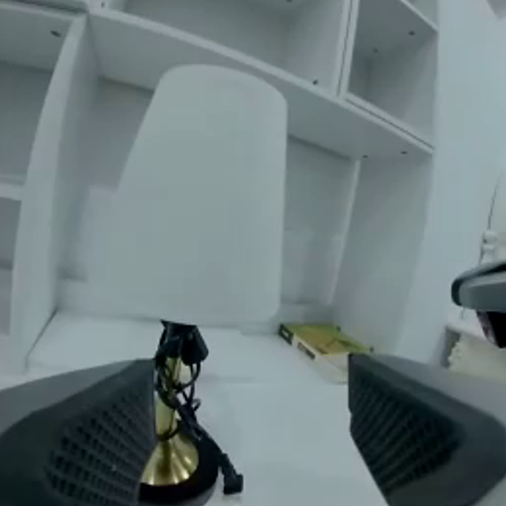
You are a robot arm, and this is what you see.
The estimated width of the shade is 0.115m.
